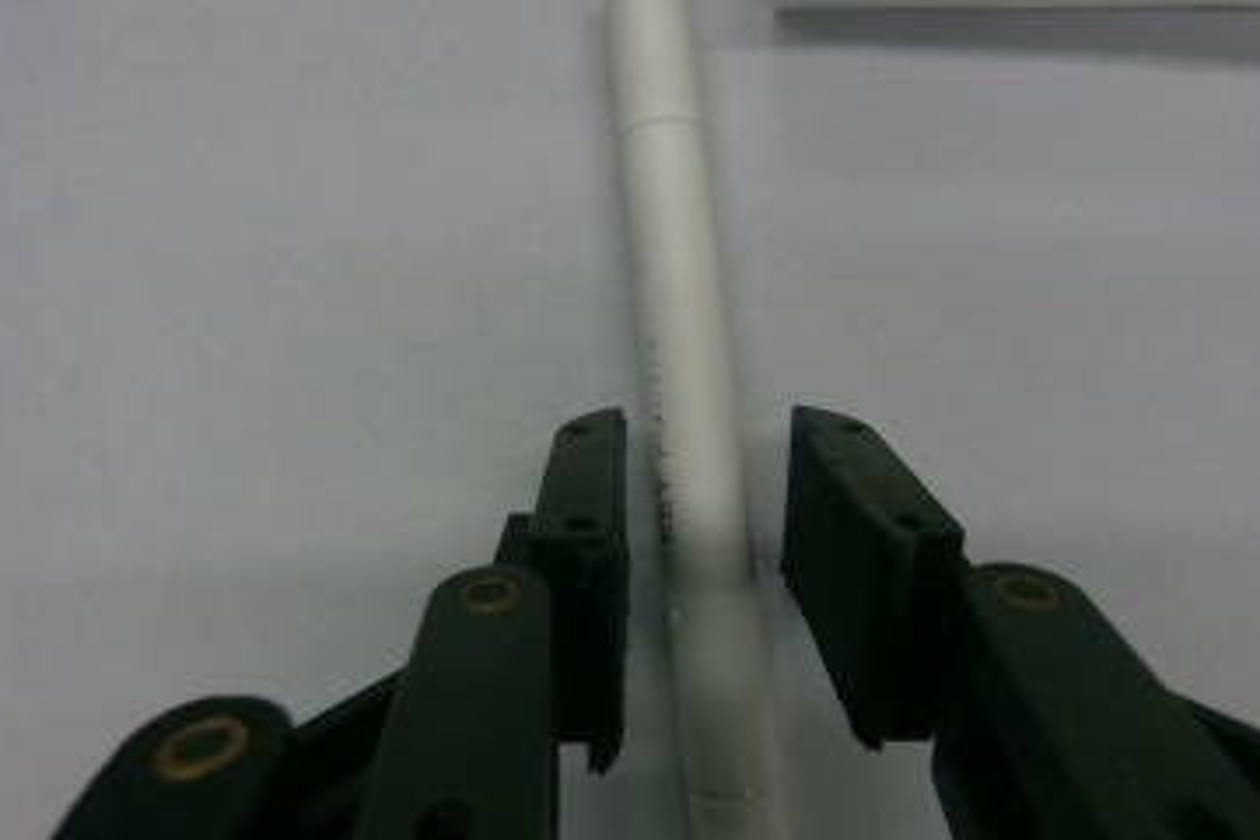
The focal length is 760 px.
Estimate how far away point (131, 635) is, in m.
0.114
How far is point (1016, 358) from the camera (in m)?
0.111
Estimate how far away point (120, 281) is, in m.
0.120
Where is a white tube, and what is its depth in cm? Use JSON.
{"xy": [715, 635], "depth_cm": 8.9}
